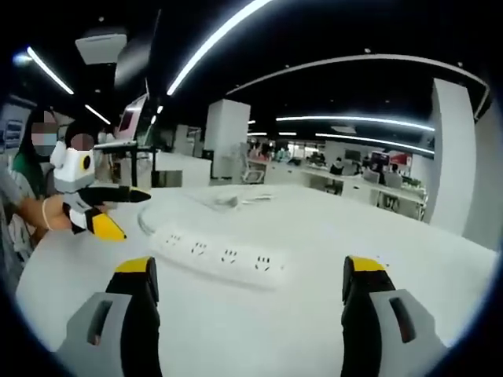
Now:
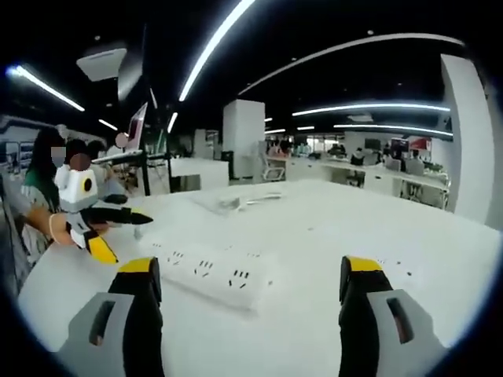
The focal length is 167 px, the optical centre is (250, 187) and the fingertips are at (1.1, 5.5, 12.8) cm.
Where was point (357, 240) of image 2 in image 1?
[350, 243]
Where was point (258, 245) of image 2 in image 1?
[258, 241]
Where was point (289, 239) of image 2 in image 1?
[286, 237]
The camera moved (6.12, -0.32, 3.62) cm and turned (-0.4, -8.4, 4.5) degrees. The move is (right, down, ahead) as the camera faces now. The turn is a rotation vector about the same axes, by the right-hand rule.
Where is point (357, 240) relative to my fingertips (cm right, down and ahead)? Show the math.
Same point in image 1: (350, 243)
Lens distortion: too large to triangulate
Depth by eye ≈ 26.3 cm
Right of the camera ≈ 20.9 cm
Down from the camera ≈ 10.3 cm
From the fingertips = (right, down, depth) - fingertips = (20.9, 10.3, 26.3) - (1.1, 5.5, 12.8) = (19.8, 4.8, 13.5) cm
If I closed now, would that point be between the fingertips? no
